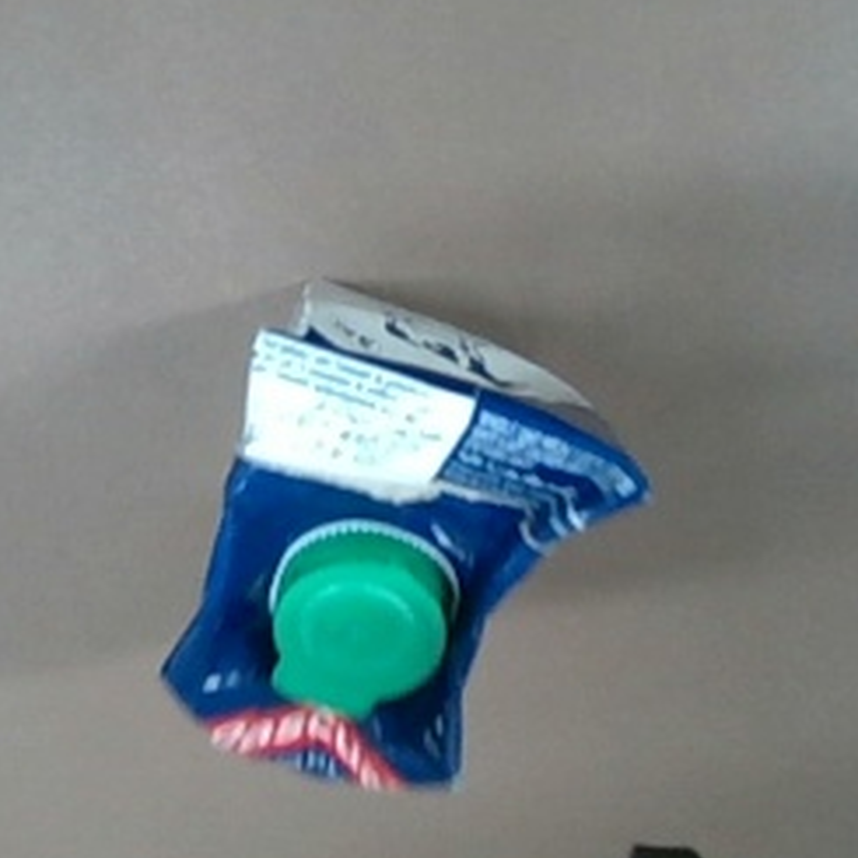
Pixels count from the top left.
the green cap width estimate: 3 cm
